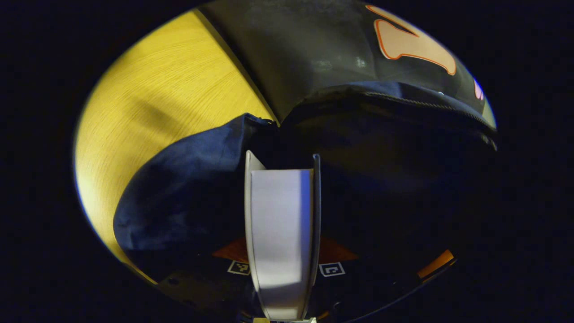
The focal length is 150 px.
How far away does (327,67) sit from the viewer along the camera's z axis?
0.724ft

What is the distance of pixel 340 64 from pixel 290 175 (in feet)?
0.95

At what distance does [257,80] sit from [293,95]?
103 millimetres

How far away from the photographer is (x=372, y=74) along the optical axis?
0.667ft

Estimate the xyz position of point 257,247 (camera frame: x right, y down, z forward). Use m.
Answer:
(-0.016, 0.051, 0.062)

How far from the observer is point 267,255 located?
0.06 meters

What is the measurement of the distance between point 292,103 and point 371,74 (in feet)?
0.69

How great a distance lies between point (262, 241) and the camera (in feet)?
0.20

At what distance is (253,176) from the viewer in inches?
2.72

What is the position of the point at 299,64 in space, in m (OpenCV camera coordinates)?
(0.022, -0.231, 0.231)

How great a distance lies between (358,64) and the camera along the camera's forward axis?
19.6 cm

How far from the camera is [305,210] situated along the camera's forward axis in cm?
6.5

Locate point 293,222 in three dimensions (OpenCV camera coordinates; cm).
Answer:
(0.3, 3.3, 6.4)

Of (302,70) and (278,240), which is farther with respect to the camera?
(302,70)

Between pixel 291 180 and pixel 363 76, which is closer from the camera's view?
pixel 291 180

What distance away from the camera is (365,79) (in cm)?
21.9

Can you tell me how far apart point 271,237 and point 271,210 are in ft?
0.06

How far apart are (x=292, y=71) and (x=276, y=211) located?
12.21 inches

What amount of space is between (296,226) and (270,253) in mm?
24

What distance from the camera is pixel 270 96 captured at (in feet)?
1.06

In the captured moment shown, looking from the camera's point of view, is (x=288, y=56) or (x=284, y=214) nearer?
(x=284, y=214)
